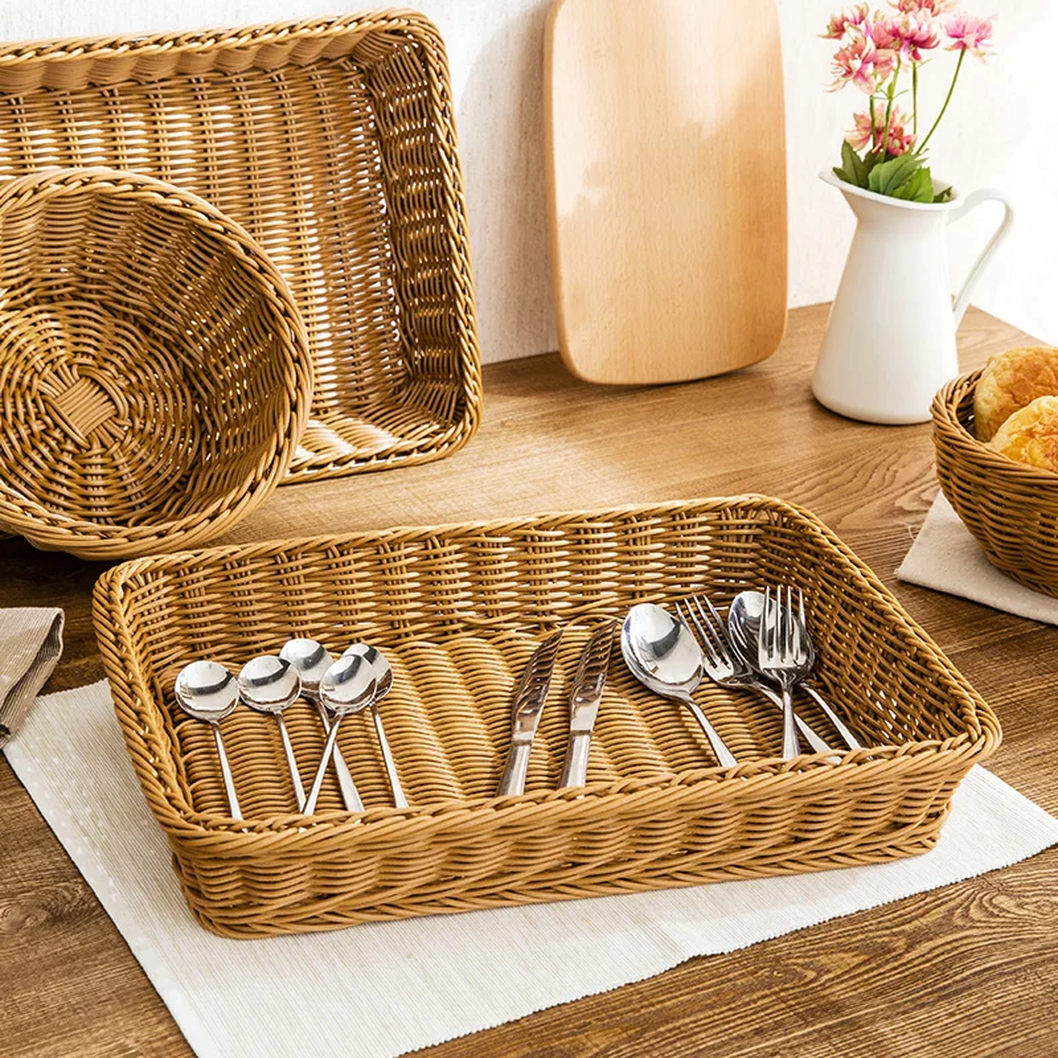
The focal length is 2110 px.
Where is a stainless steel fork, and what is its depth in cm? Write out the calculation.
Position in the image: (782, 656)
Edges: (776, 589), (791, 758)
Span in pixels = √((791 − 776)² + (758 − 589)²) = 170 px
Real span ≈ 11.6 cm
Depth = focal length × real span ÷ span in pixels = 2110 × 11.6 ÷ 170 = 144.0 cm
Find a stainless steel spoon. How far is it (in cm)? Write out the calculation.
Position in the image: (311, 679)
Edges: (299, 639), (356, 811)
Span in pixels = √((356 − 299)² + (811 − 639)²) = 181 px
Real span ≈ 12.2 cm
Depth = focal length × real span ÷ span in pixels = 2110 × 12.2 ÷ 181 = 142.2 cm
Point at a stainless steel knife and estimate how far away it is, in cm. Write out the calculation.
Position in the image: (586, 702)
Edges: (569, 786), (606, 622)
Span in pixels = √((606 − 569)² + (786 − 622)²) = 168 px
Real span ≈ 11.1 cm
Depth = focal length × real span ÷ span in pixels = 2110 × 11.1 ÷ 168 = 139.4 cm
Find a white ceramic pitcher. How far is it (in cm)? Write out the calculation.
Position in the image: (897, 306)
Edges: (865, 419), (923, 203)
Span in pixels = √((923 − 865)² + (419 − 203)²) = 224 px
Real span ≈ 20.1 cm
Depth = focal length × real span ÷ span in pixels = 2110 × 20.1 ÷ 224 = 189.3 cm
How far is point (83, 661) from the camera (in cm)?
150.8
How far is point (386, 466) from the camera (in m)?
1.747
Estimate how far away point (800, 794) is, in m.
1.261
